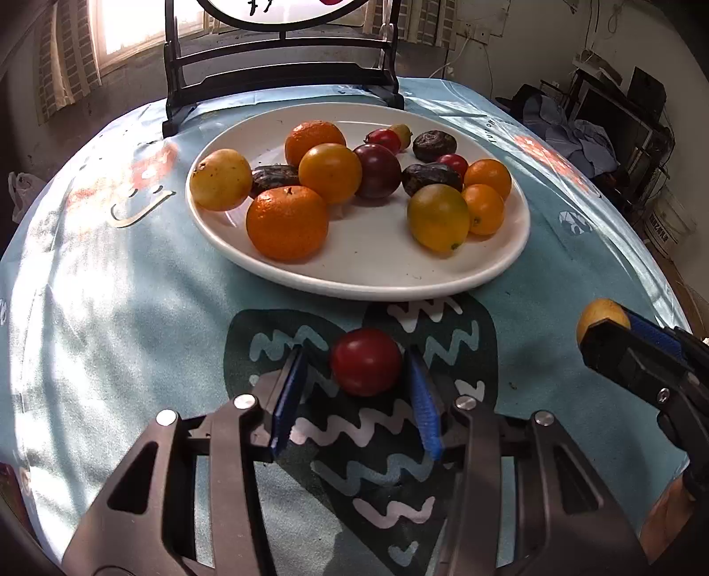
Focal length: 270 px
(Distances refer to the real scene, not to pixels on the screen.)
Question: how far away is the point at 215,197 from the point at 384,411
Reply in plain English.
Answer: It's about 14.1 centimeters.

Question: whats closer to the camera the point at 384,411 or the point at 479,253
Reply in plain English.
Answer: That would be the point at 384,411.

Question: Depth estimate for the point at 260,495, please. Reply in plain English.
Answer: The camera is 8.5 centimeters from the point at 260,495.

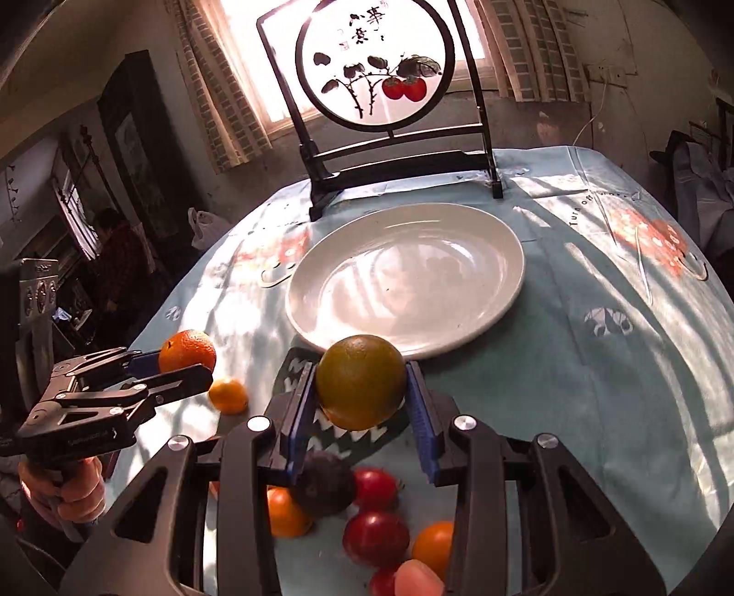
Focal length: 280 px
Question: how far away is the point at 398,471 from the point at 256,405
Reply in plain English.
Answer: It's about 15.2 centimeters.

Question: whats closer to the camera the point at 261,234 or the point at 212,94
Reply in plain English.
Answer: That would be the point at 261,234.

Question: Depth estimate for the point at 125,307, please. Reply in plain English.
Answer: The camera is 133.5 centimeters from the point at 125,307.

